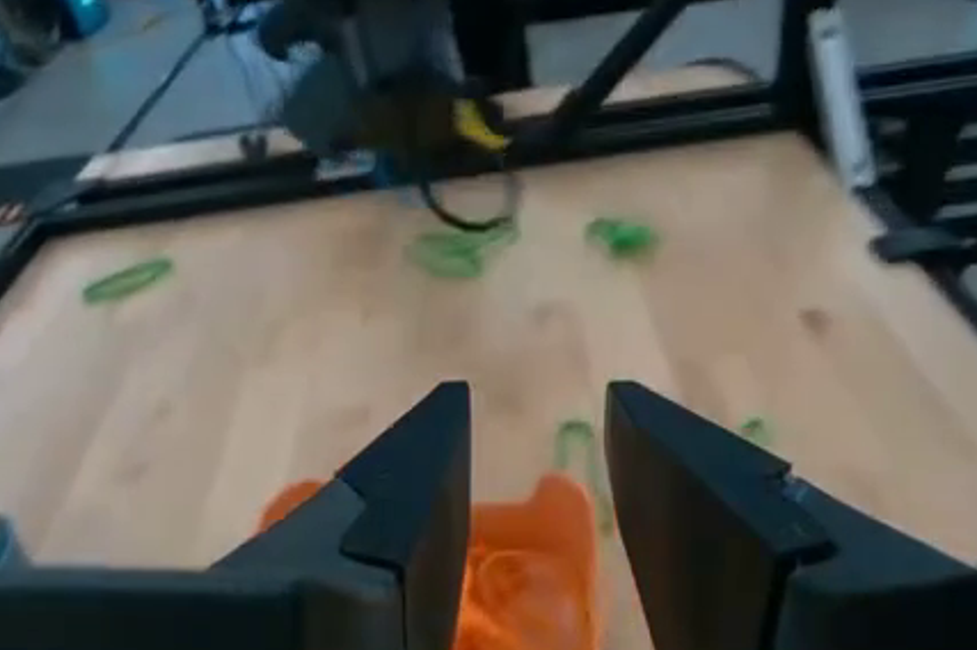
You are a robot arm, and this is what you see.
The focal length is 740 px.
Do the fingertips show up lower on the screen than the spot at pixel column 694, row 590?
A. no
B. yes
A
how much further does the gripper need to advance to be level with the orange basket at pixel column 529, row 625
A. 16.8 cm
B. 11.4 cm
A
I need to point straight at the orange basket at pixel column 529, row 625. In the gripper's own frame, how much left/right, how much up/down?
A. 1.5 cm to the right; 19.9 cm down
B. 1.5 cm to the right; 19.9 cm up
A
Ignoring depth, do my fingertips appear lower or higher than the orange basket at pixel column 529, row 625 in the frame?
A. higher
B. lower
A
